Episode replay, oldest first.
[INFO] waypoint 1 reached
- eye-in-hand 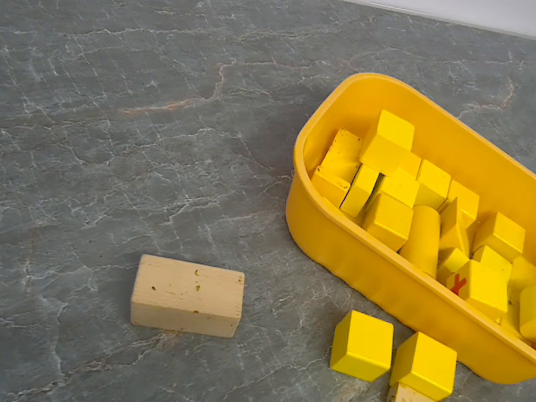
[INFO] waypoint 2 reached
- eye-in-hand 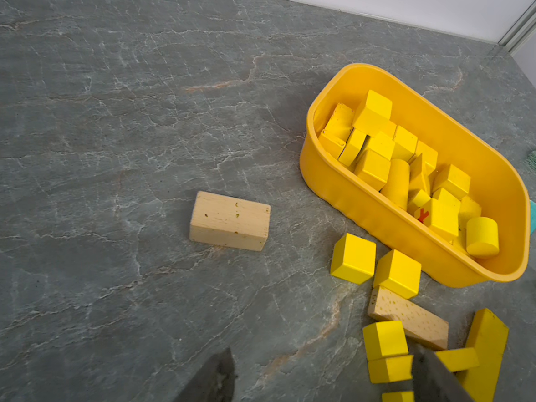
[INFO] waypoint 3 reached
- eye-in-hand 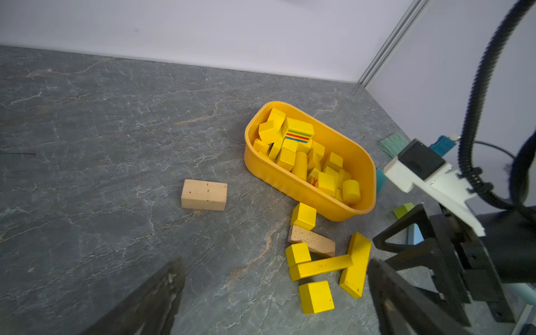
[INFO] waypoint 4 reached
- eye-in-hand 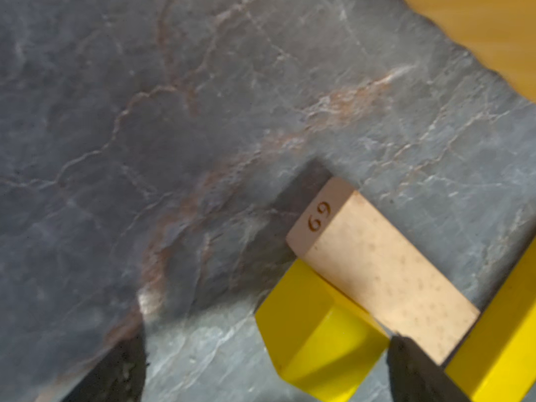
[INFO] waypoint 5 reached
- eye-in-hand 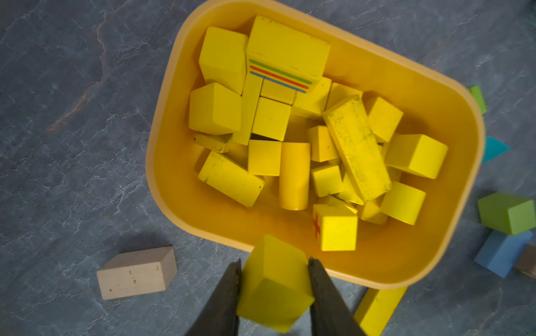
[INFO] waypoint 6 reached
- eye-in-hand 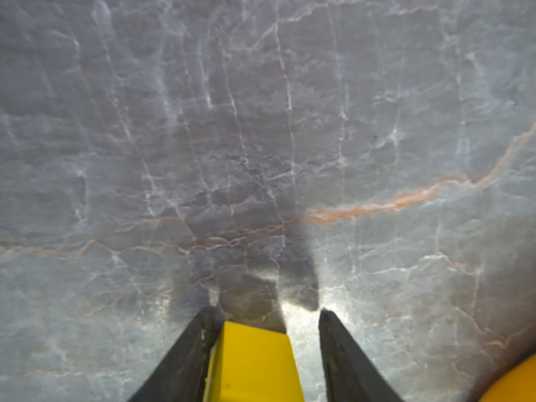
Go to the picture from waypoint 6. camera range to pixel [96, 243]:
8cm
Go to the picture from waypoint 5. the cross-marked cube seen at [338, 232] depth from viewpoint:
15cm
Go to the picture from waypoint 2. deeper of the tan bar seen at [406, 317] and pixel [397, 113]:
pixel [397, 113]
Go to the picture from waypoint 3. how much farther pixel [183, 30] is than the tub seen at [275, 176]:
13cm
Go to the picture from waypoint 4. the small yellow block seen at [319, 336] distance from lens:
9cm
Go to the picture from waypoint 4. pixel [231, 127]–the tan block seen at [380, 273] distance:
6cm
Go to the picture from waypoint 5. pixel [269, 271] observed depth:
7cm
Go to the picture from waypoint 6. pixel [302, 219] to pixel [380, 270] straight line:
4cm
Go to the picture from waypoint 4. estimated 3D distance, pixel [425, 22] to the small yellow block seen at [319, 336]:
9cm
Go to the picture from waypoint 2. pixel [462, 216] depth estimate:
32cm
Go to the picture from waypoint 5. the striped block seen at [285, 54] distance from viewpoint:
14cm
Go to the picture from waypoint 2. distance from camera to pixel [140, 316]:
24cm
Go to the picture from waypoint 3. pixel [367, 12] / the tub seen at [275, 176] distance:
62cm
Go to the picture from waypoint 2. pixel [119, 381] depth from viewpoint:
22cm
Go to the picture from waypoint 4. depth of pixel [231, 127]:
9cm
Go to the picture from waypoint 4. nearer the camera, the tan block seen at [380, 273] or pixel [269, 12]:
pixel [269, 12]
